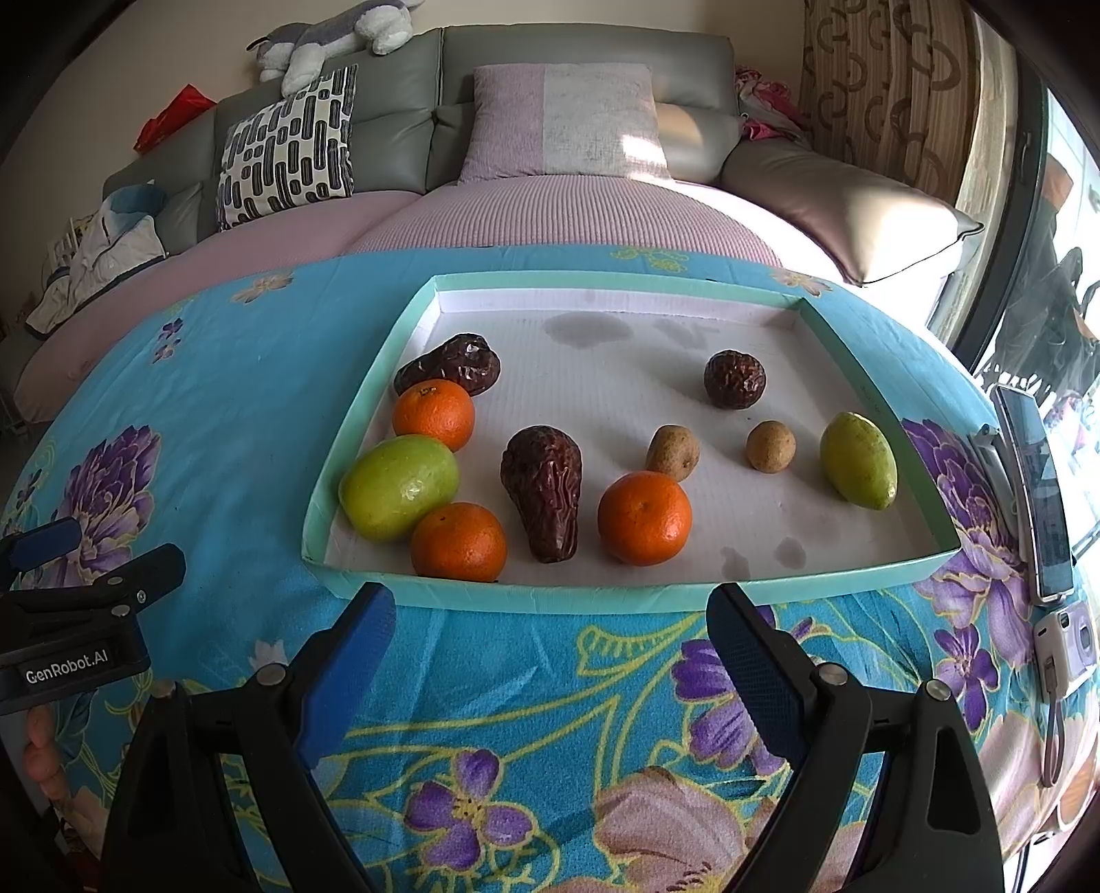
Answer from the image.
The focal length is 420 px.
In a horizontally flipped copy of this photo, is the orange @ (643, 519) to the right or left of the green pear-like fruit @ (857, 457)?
right
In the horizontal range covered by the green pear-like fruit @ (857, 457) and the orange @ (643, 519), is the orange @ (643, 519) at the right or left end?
left
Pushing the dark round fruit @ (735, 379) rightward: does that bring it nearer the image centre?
no
